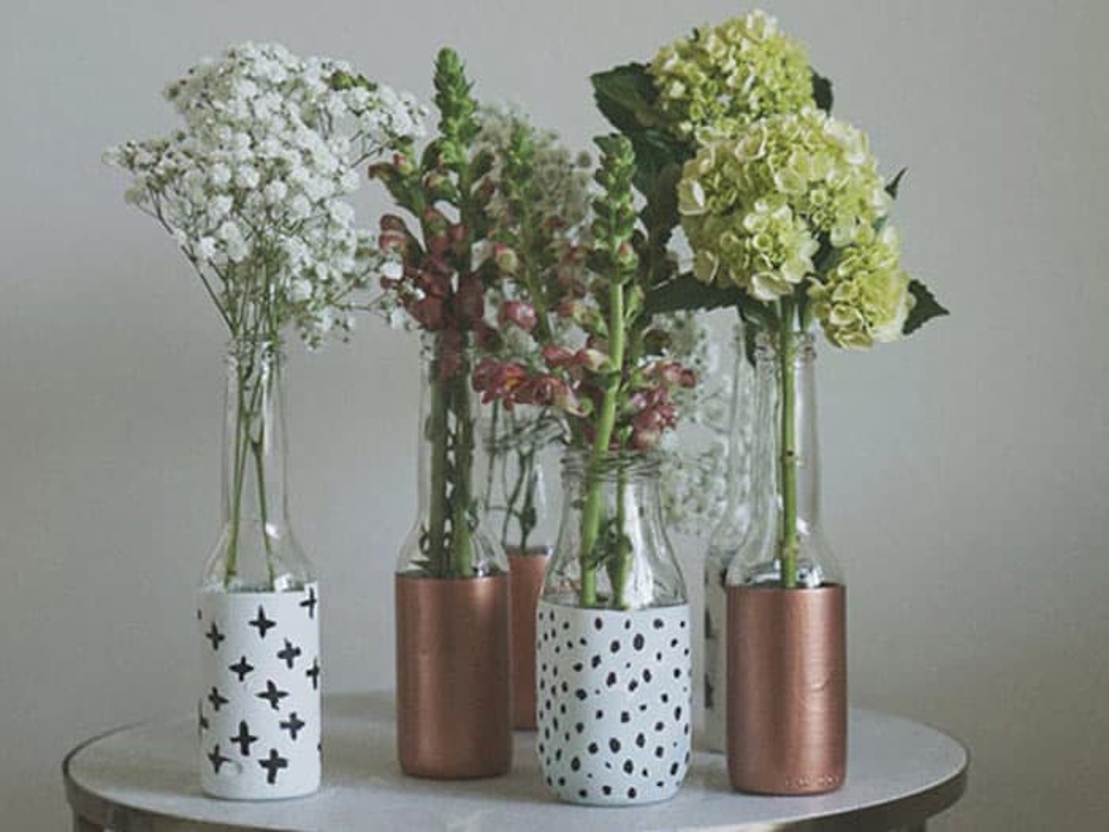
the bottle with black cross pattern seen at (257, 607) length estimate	0.23 meters
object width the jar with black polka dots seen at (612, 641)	0.08 meters
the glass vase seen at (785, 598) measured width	0.06 meters
